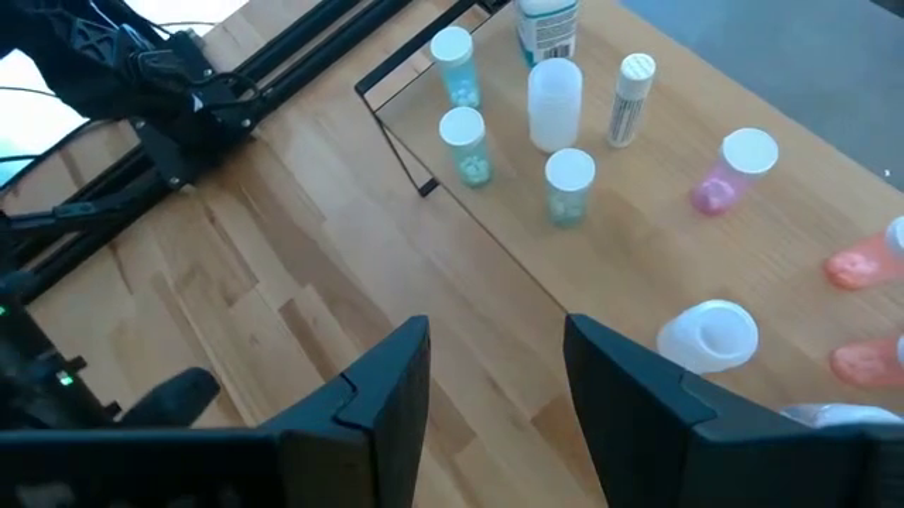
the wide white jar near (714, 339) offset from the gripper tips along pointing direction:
88 mm
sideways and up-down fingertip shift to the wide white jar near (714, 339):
107 mm right / 55 mm down
